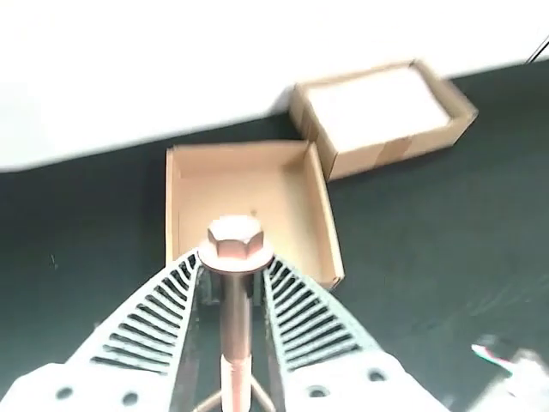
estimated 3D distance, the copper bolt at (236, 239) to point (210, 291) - 0.020 metres.
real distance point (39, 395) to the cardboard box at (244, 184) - 0.446 metres.
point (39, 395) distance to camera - 0.070 metres.
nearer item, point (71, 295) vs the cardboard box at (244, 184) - Point (71, 295).
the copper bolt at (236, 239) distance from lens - 0.112 metres.
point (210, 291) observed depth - 0.120 metres.
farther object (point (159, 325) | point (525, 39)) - Point (525, 39).
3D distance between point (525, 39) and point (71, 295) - 0.800 metres.
